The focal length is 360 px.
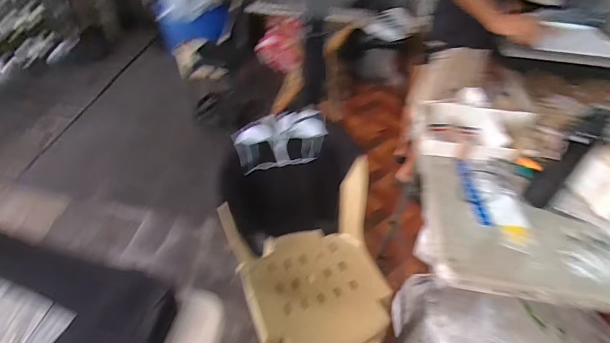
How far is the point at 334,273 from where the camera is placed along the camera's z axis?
107.1 centimetres

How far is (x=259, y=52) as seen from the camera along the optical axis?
8.980ft

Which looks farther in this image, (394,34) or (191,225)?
(394,34)

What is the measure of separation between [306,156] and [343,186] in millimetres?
161

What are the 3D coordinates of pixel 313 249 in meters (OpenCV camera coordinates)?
(0.027, 0.251, 1.146)

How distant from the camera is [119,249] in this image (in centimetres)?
158.8

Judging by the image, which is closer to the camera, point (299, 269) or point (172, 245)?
point (299, 269)

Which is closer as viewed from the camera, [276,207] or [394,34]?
[276,207]

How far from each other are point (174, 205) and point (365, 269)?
117.6 cm

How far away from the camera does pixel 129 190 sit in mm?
1805

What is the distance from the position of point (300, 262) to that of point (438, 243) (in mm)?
451

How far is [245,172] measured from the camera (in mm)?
992

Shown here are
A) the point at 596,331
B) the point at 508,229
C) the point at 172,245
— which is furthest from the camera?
the point at 172,245

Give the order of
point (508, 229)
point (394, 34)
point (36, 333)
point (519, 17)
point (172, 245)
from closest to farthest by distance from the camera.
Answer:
point (36, 333)
point (508, 229)
point (519, 17)
point (172, 245)
point (394, 34)

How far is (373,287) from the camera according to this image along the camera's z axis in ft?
3.44

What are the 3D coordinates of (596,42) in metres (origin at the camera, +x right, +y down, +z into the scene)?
(1.115, -0.494, 1.359)

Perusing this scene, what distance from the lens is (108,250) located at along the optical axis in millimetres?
1605

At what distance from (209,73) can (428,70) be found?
1.32 meters

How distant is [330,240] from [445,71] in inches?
34.96

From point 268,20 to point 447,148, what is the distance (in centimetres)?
212.1

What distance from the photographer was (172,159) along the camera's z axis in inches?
77.44

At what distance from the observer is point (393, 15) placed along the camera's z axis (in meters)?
2.33

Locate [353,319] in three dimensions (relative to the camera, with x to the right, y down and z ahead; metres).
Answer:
(0.134, 0.412, 0.988)
